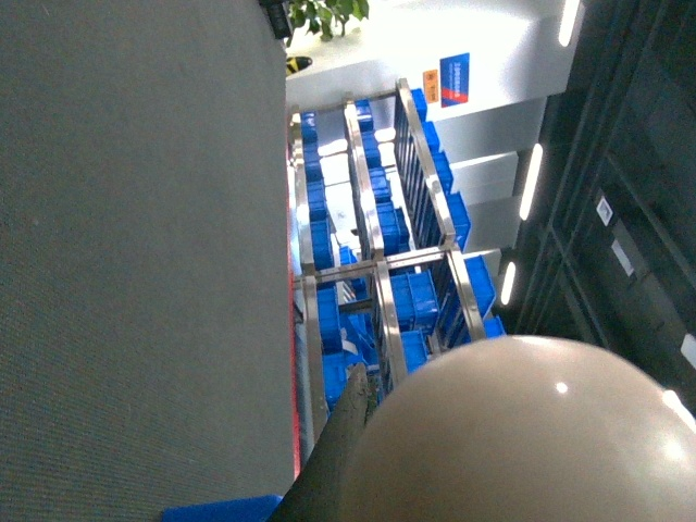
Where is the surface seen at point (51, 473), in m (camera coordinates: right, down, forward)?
(-0.161, 0.105, 0.227)

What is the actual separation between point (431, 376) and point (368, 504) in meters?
0.03

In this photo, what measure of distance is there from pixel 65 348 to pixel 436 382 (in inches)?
9.82

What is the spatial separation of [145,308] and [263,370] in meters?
0.31

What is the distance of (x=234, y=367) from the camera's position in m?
0.51

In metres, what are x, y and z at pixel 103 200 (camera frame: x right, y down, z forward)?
(-0.181, -0.052, 0.308)

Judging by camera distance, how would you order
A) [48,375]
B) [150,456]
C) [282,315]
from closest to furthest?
[48,375]
[150,456]
[282,315]

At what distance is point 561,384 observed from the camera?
0.246ft

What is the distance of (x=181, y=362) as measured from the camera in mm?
383

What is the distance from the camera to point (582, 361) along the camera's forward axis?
0.08 metres

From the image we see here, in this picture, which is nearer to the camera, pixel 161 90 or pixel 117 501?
pixel 117 501

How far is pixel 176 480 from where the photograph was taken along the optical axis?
344 millimetres

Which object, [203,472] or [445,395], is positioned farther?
[203,472]

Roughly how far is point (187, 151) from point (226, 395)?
0.894 ft

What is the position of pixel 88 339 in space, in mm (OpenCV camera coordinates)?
(-168, 42, 269)

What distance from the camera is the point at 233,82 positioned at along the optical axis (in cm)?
70.8

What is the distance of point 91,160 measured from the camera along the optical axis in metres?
0.30

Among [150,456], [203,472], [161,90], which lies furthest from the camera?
[161,90]

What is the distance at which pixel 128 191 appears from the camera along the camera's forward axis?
13.52 inches

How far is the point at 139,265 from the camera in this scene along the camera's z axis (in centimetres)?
34.1

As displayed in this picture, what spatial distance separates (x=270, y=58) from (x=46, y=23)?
0.83 meters

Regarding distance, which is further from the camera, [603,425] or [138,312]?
[138,312]

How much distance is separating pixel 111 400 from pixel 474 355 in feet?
0.91
